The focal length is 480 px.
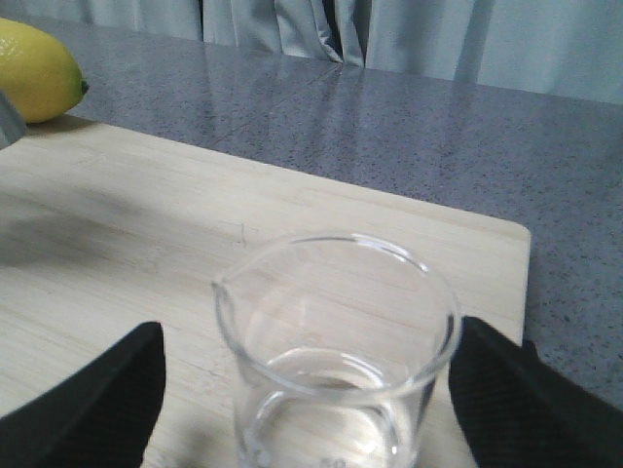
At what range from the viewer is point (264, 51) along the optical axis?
616mm

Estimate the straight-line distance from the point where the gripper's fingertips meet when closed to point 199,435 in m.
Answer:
0.046

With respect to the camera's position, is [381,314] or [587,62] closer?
[381,314]

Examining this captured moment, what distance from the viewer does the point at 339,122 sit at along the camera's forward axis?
0.412m

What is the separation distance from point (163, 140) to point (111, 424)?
250mm

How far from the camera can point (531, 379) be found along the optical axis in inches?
3.36

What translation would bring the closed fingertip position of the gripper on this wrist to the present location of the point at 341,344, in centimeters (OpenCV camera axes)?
(0.8, 1.0, 4.8)

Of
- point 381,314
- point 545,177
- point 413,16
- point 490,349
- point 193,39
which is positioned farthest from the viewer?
point 193,39

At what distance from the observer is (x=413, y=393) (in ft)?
0.482

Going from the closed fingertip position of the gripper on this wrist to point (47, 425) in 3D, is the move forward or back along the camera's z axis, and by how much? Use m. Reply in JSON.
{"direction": "back", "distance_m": 0.046}

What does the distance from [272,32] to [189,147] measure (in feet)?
1.192

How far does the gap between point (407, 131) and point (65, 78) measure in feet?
0.839

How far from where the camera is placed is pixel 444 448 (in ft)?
0.441

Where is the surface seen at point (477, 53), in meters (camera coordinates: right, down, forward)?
(0.184, -0.193, 0.545)

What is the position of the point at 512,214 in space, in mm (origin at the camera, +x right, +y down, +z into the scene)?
(119, -6, 290)

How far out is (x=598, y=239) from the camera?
269mm

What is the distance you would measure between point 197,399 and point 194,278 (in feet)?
0.195

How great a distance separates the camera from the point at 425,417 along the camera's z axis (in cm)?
14.3

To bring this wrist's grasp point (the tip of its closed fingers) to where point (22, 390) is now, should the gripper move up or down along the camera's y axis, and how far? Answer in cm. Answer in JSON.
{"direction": "down", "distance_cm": 1.8}

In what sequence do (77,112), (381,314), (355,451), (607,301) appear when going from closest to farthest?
(355,451) < (381,314) < (607,301) < (77,112)

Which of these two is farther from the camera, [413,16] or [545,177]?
[413,16]

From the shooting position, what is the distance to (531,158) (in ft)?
1.195

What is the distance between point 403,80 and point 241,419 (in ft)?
1.532

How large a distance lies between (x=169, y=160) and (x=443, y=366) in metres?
0.203

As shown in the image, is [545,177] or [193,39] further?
[193,39]

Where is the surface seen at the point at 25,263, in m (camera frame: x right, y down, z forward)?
(-0.118, 0.016, 0.197)

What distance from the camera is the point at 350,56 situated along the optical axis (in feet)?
1.884
